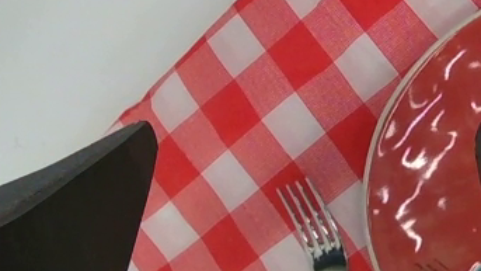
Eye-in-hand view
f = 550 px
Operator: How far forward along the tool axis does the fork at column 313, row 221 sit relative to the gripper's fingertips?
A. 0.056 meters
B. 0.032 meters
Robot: A.
